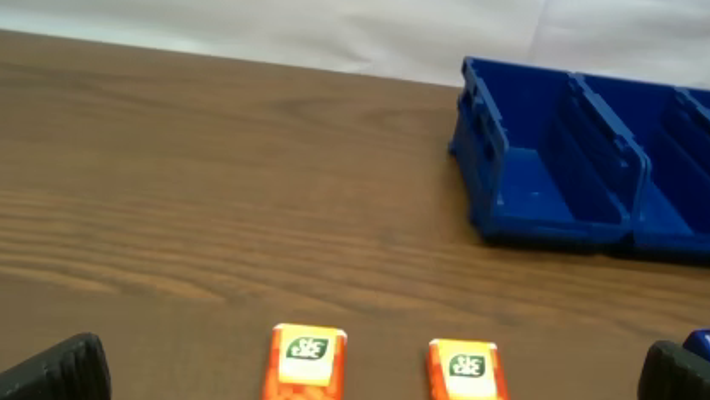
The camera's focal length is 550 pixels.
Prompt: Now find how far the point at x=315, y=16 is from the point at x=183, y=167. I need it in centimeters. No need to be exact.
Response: 24 cm

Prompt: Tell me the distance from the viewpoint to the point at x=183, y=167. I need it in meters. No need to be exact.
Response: 0.43 m

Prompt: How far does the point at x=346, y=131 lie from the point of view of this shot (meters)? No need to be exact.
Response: 0.50 m

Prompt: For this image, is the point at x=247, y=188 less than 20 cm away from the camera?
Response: No

